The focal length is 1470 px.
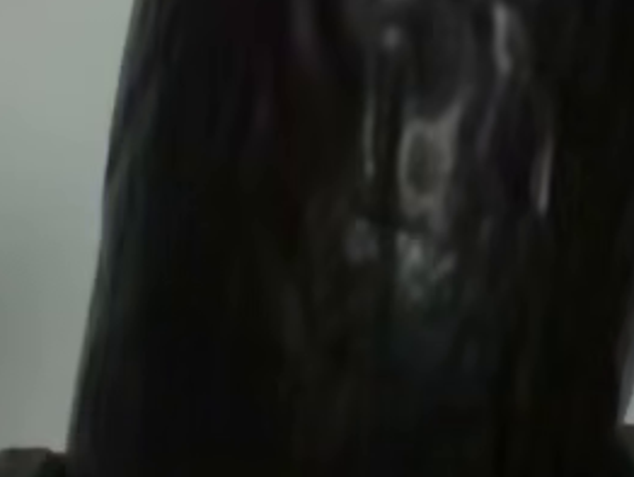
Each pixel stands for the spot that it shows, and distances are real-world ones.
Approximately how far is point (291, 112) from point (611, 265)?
0.024m

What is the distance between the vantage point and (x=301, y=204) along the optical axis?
0.094 metres

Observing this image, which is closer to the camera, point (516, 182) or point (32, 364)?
point (516, 182)

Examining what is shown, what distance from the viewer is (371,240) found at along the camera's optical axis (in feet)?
0.304

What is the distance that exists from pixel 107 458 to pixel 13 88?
0.221 m

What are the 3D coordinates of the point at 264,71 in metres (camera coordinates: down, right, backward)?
(-0.011, -0.003, -0.095)

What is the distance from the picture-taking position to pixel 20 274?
0.310 m

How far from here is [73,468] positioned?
109 millimetres

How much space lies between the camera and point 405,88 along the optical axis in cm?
9.3

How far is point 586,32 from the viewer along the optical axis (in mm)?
96

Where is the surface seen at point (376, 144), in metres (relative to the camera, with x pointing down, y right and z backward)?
(-0.006, 0.004, -0.093)

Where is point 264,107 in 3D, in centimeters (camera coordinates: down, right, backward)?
(-0.8, -0.3, -9.5)

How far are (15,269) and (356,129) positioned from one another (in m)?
0.228

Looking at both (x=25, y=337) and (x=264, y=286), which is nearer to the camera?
(x=264, y=286)

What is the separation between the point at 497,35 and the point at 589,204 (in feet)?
0.042

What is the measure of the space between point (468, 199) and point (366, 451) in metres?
0.017

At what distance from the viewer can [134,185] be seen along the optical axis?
0.104 metres

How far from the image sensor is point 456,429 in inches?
3.69

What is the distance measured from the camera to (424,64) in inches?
3.66

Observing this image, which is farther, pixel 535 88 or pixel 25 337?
pixel 25 337
